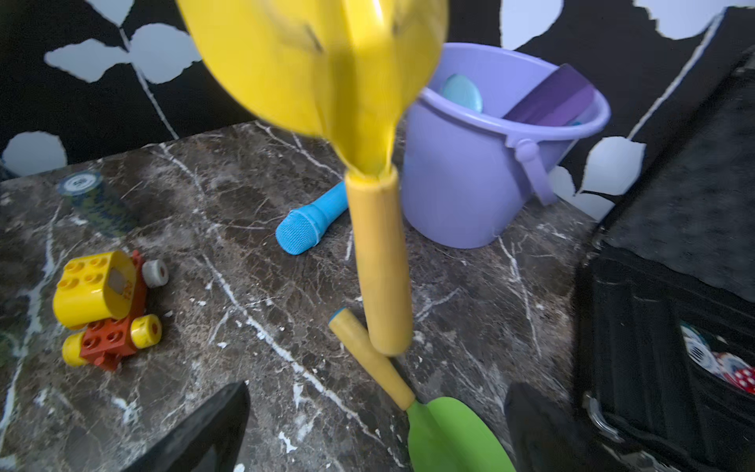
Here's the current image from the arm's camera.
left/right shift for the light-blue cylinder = 77 millimetres to the left
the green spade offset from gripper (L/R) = 65 millimetres to the right
